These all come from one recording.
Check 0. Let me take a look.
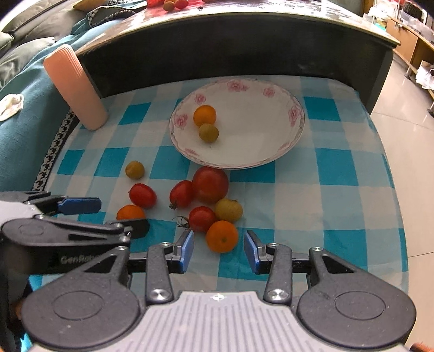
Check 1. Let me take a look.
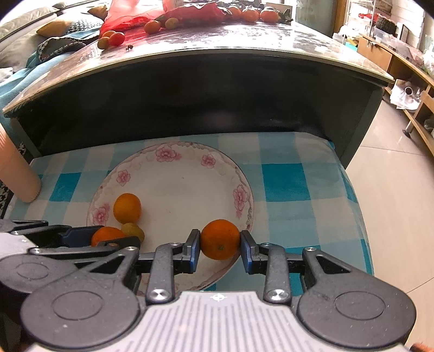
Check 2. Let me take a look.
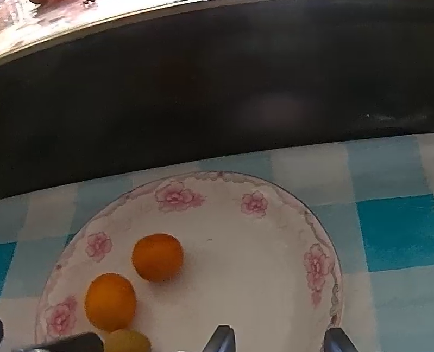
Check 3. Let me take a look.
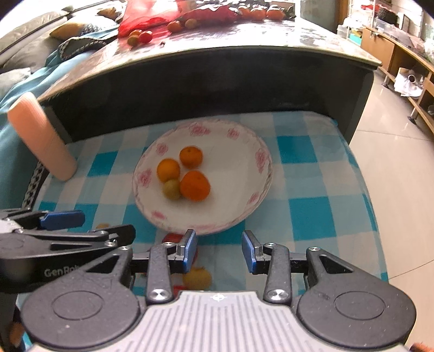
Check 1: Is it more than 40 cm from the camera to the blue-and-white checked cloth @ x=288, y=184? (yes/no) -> No.
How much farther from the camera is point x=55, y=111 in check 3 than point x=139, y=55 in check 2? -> 5.0 cm.
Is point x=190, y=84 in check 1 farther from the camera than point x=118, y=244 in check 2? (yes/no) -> No.
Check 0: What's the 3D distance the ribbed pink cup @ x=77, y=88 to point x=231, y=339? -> Around 39.1 cm.
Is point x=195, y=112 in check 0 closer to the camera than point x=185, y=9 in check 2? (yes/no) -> No.
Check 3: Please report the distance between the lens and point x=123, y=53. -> Around 28.6 cm.
